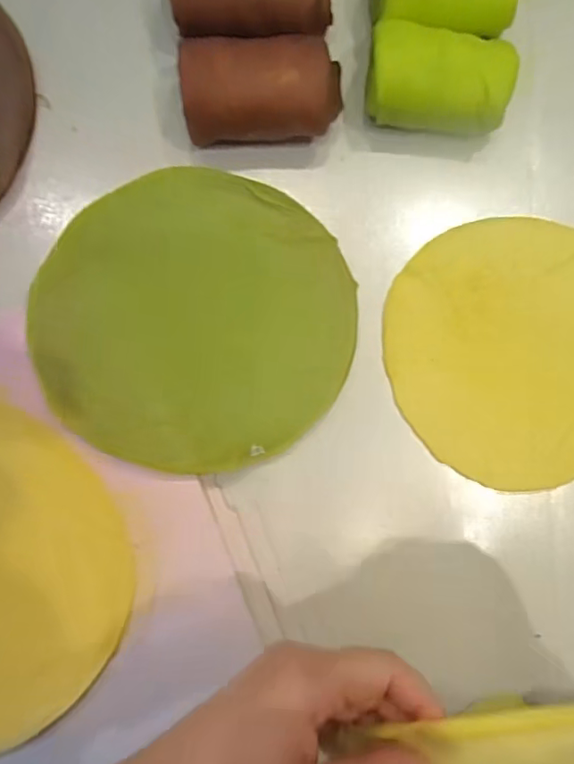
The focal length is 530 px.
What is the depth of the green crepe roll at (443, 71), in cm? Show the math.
Opposite edges: (367, 78), (518, 78)
Real size ≈ 10.7 cm
Size in pixels = 518 − 367 = 151 px
Distance from the camera = focal length × real size / size in pixels = 530 × 10.7 / 151 = 37.6 cm
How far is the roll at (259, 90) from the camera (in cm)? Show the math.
Opposite edges: (180, 90), (340, 90)
Real size ≈ 11.1 cm
Size in pixels = 340 − 180 = 160 px
Distance from the camera = focal length × real size / size in pixels = 530 × 11.1 / 160 = 36.8 cm
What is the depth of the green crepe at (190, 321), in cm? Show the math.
Opposite edges: (26, 319), (356, 319)
Real size ≈ 22.5 cm
Size in pixels = 356 − 26 = 330 px
Distance from the camera = focal length × real size / size in pixels = 530 × 22.5 / 330 = 36.1 cm
